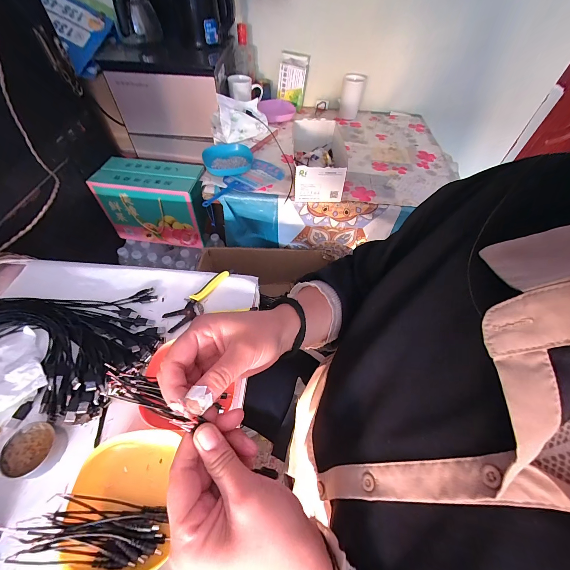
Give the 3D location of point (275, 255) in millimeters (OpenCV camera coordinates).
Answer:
(-29, -95, 854)

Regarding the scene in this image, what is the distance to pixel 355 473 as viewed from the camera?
231mm

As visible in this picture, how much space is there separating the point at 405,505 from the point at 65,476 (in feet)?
1.383

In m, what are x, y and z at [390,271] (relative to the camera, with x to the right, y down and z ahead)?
(0.108, -0.013, 0.273)

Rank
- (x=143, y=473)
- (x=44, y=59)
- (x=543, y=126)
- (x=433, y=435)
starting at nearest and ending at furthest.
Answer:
1. (x=433, y=435)
2. (x=143, y=473)
3. (x=44, y=59)
4. (x=543, y=126)

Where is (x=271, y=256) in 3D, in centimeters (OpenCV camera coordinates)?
(-4.3, -9.2, 85.6)

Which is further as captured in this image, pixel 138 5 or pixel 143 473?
pixel 138 5

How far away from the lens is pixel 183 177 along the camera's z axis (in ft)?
2.780

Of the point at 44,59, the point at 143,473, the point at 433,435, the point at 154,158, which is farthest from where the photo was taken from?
the point at 154,158

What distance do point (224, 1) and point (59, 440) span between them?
106.4 centimetres

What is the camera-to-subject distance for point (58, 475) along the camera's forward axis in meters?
0.356

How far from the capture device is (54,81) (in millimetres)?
678

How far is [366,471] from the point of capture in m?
0.224

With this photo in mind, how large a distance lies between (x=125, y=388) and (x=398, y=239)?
1.361 feet

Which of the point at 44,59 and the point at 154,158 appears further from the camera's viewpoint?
the point at 154,158

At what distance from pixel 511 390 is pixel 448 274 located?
97 millimetres

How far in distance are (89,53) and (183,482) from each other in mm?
1140

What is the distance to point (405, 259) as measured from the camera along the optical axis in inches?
10.29

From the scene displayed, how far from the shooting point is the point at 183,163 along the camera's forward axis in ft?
3.023

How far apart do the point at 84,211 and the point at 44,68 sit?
1.138 ft

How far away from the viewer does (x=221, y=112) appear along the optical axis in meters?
0.756

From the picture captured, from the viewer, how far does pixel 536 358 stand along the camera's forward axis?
0.137 meters
